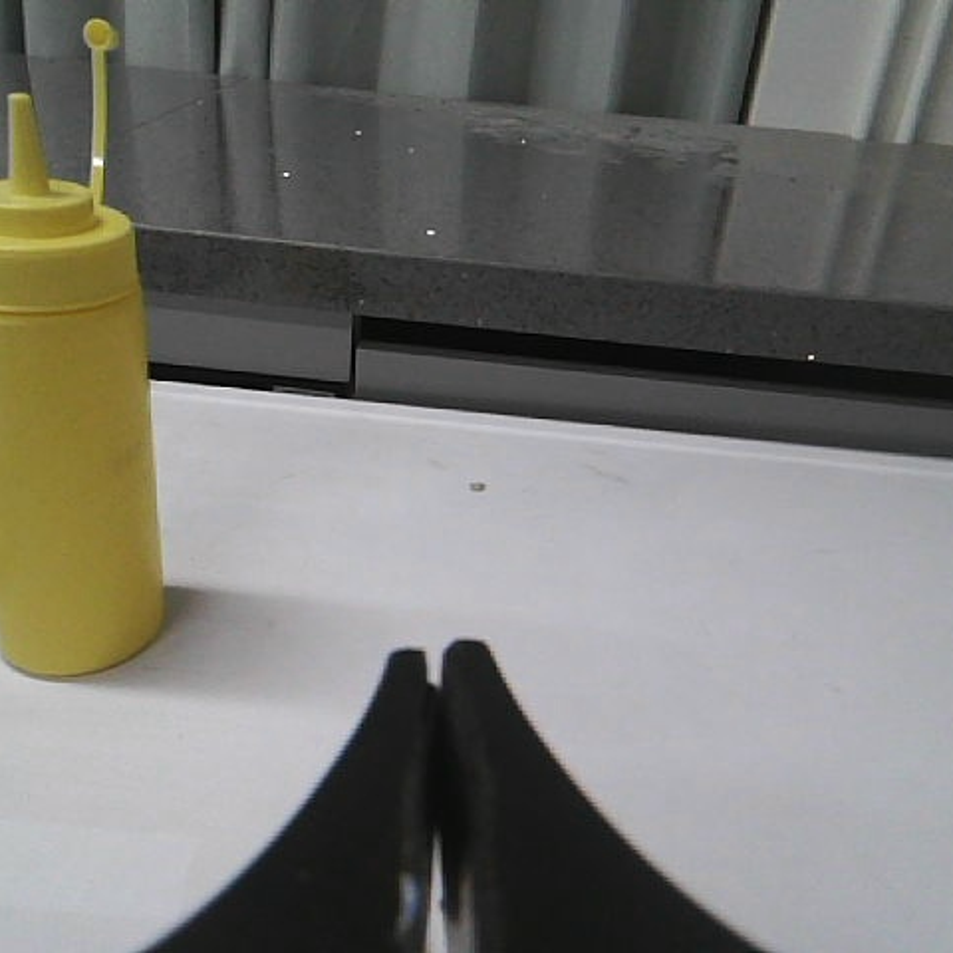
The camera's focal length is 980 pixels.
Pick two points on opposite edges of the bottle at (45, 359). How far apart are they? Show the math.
Actual size ≈ 19.7 cm
Edges: (17, 95), (79, 671)
Apparent size = √((79 − 17)² + (671 − 95)²) = 579 px
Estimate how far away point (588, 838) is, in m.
0.075
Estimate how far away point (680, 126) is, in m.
1.031
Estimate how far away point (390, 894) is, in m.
0.067
